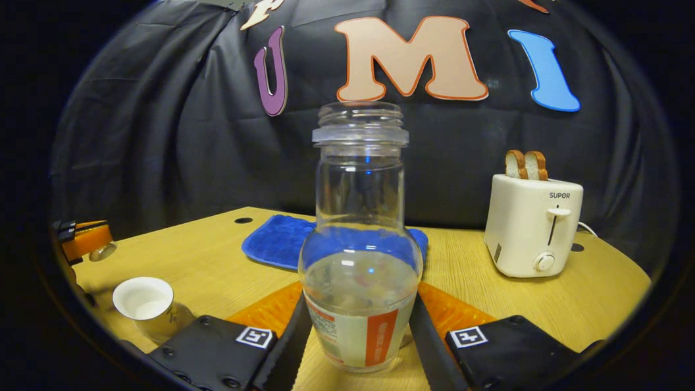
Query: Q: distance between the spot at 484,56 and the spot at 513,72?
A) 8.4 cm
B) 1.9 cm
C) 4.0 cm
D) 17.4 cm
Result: A
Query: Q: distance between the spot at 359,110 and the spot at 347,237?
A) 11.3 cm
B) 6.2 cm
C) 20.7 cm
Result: B
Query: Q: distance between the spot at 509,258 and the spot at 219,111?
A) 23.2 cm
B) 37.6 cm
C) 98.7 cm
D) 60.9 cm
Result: C
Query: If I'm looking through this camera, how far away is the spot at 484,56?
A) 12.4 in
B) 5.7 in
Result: A
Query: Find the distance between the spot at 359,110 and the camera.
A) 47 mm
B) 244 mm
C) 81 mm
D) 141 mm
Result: C
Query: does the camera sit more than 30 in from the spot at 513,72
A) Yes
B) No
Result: B
